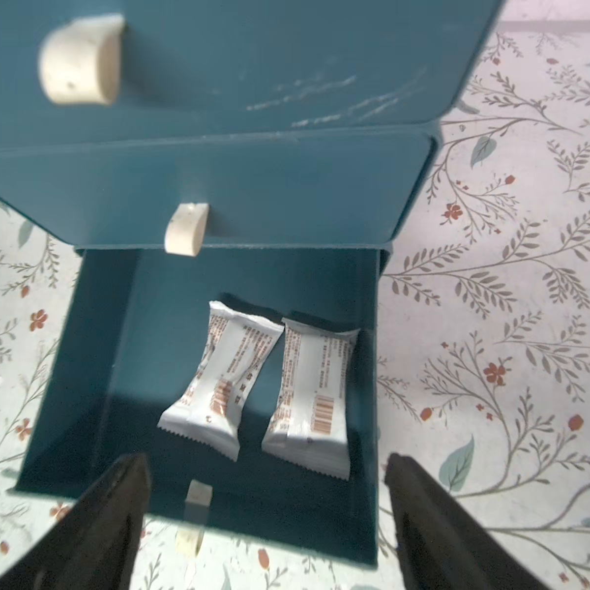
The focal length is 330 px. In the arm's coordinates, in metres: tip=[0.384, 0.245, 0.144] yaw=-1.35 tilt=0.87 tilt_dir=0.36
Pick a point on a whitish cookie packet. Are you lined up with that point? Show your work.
Whitish cookie packet: pixel (202, 416)
Where the gripper would land if lowered straight down: (298, 455)
Gap right in the image ≈ -0.065 m
Gap up in the image ≈ 0.022 m
Image right, in the arm's axes = (cos(yaw), sin(yaw)) = (cos(-1.35), sin(-1.35)) = (0.219, -0.976)
Image up, in the arm's axes = (-sin(yaw), cos(yaw)) = (0.976, 0.219)
Move = gap right · image right + gap up · image up = -0.065 · (0.219, -0.976) + 0.022 · (0.976, 0.219) = (0.007, 0.068) m
New position = tip + move = (0.384, 0.245) + (0.007, 0.068) = (0.391, 0.313) m
Length of the move = √(0.007² + 0.068²) = 0.068 m
Lined up (within 0.02 m)? 0.068 ≥ 0.02, so no
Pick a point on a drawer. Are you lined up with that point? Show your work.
Drawer: pixel (136, 322)
Where the gripper would land if lowered straight down: (298, 455)
Gap right in the image ≈ -0.125 m
Gap up in the image ≈ 0.086 m
Image right, in the arm's axes = (cos(yaw), sin(yaw)) = (cos(-1.35), sin(-1.35)) = (0.219, -0.976)
Image up, in the arm's axes = (-sin(yaw), cos(yaw)) = (0.976, 0.219)
Move = gap right · image right + gap up · image up = -0.125 · (0.219, -0.976) + 0.086 · (0.976, 0.219) = (0.057, 0.141) m
New position = tip + move = (0.384, 0.245) + (0.057, 0.141) = (0.441, 0.386) m
Length of the move = √(0.057² + 0.141²) = 0.152 m
Lined up (within 0.02 m)? 0.152 ≥ 0.02, so no
